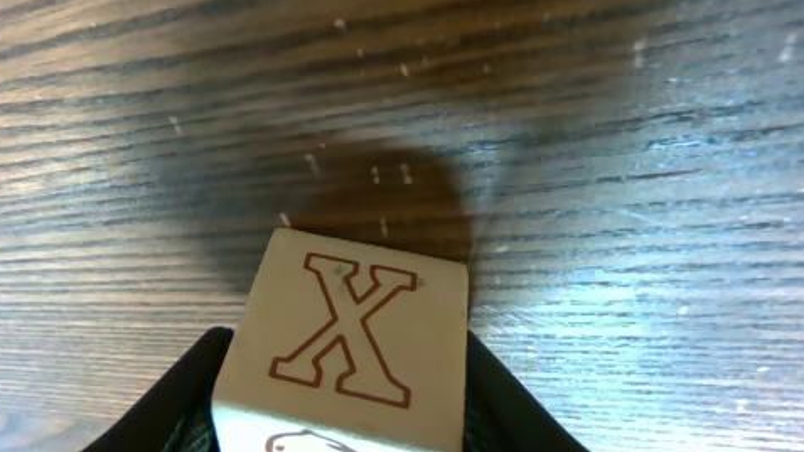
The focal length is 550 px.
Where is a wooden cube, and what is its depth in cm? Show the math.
Pixel: (337, 393)
Edge pixels: (231, 347), (464, 354)
Span in pixels = √((464 - 231)² + (354 - 347)²) = 233 px
True span ≈ 3.1 cm
Depth = focal length × true span / span in pixels = 550 × 3.1 / 233 = 7.3 cm
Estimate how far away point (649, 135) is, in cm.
6.2
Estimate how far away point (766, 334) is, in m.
0.078
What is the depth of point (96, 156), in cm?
8.7
